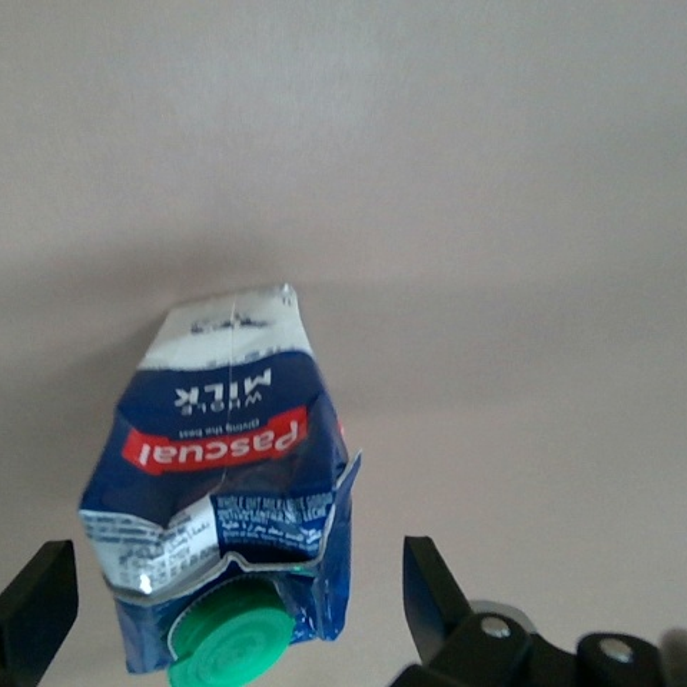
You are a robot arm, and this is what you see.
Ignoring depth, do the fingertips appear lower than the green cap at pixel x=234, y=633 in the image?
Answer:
no
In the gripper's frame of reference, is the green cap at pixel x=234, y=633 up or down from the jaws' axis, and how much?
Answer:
0.7 cm down
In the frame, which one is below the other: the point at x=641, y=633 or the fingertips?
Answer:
the point at x=641, y=633
